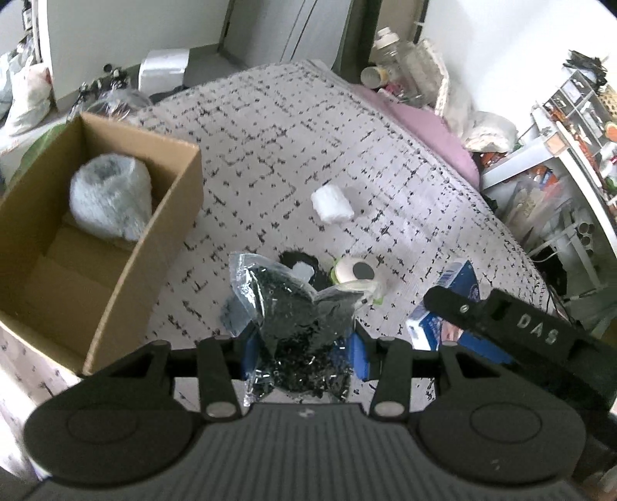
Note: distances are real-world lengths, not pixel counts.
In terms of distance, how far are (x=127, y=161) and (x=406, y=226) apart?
1.148ft

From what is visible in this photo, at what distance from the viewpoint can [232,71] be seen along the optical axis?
3.924 ft

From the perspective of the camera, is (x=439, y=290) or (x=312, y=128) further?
(x=312, y=128)

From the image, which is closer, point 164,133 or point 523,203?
point 164,133

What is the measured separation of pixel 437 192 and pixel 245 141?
0.324 m

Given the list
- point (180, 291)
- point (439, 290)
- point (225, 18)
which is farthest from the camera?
point (225, 18)

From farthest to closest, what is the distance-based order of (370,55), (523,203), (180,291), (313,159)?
(523,203) > (370,55) > (313,159) > (180,291)

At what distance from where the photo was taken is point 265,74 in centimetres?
44.3

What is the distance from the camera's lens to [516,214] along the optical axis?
71.2cm

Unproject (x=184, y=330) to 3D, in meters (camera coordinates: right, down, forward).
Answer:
(-0.110, 0.066, 0.238)

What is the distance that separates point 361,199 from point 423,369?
1.030 feet

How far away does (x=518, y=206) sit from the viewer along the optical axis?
2.304 feet

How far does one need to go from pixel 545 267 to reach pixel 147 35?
1841 millimetres

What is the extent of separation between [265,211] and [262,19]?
1.259 m

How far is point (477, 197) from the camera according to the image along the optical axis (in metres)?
0.476

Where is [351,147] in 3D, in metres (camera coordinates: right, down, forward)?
(0.072, -0.171, 0.419)

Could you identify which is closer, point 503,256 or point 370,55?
point 503,256

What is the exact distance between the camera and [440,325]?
0.563 ft

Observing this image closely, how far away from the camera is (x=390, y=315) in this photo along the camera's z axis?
302 millimetres

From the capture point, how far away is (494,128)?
1.820 ft

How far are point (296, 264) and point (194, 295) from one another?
0.103 meters

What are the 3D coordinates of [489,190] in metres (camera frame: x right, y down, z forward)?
(0.685, -0.250, 0.894)

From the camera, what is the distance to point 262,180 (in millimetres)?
341
